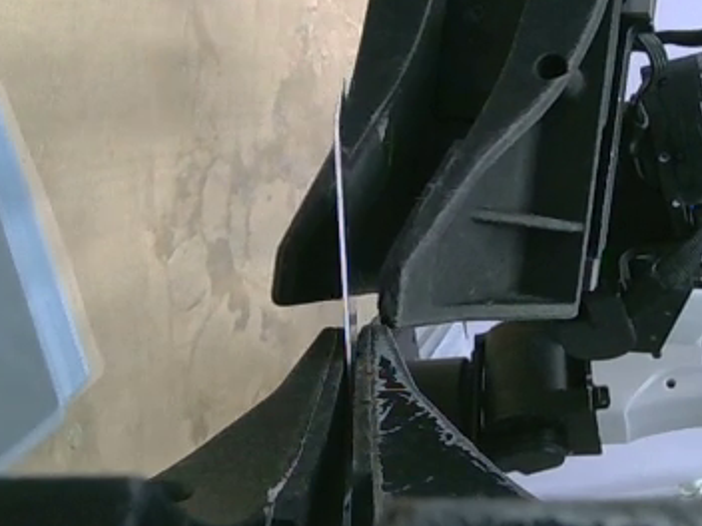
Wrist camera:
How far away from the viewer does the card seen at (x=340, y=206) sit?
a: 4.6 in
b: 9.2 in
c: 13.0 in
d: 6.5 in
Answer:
d: 6.5 in
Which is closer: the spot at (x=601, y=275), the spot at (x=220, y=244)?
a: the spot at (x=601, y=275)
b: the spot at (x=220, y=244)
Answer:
a: the spot at (x=601, y=275)
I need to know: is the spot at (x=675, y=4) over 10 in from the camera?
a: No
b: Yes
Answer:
b: Yes
